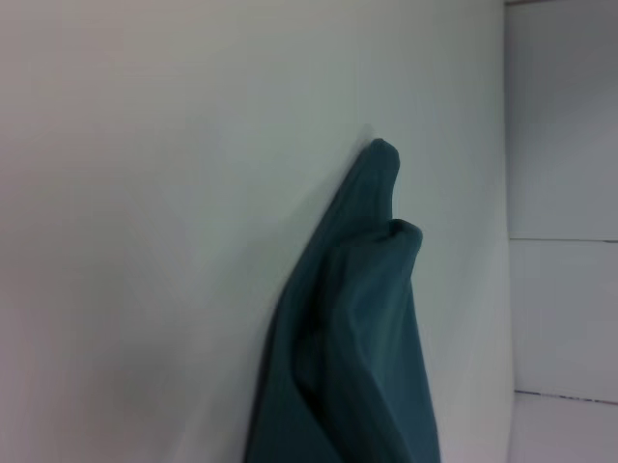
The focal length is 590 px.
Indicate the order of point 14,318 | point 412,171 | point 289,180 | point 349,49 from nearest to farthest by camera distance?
point 14,318 < point 289,180 < point 349,49 < point 412,171

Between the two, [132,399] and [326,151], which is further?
[326,151]

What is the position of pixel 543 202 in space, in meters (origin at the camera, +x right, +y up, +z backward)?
(0.386, 0.054, -0.952)

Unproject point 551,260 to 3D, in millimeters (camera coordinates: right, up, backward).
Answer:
(423, -43, -1007)

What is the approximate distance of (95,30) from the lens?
0.451 feet

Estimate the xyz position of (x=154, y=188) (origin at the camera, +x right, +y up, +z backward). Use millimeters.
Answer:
(-40, 13, -158)

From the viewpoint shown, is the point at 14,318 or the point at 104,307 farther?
the point at 104,307

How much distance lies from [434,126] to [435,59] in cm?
5.3

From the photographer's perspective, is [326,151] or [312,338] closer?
[312,338]

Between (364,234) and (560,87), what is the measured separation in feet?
2.243

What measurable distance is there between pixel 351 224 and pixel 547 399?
1.070 m

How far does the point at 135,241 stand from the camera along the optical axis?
152 millimetres

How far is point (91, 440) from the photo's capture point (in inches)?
5.50

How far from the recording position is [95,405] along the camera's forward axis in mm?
140

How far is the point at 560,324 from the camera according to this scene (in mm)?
1078

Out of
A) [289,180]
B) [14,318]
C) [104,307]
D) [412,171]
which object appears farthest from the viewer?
[412,171]

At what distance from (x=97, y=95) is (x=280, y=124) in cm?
9.7

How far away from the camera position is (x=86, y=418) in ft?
0.452

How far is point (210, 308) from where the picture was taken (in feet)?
0.606

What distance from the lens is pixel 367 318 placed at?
255mm

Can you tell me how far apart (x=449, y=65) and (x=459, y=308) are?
0.239 m

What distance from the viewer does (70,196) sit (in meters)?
0.132

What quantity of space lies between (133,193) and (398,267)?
159 millimetres
